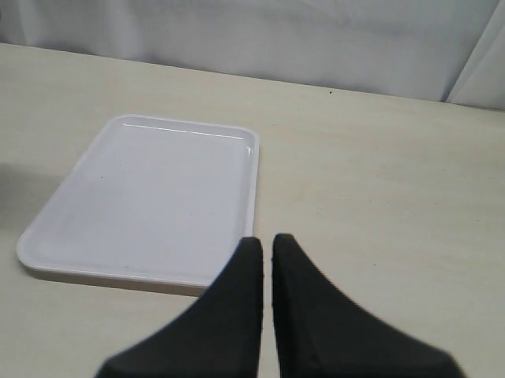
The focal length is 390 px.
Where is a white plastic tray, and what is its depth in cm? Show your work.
Position in the image: (155, 205)
Endpoints: (57, 190), (253, 210)
Apparent size = sqrt((253 - 57)**2 + (210 - 190)**2) = 197 px
True size ~ 19.5 cm
Distance = focal length * true size / apparent size = 390 * 19.5 / 197 = 38.6 cm
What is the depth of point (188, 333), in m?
0.07
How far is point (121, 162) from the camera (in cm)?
44.9
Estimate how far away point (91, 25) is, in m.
0.68
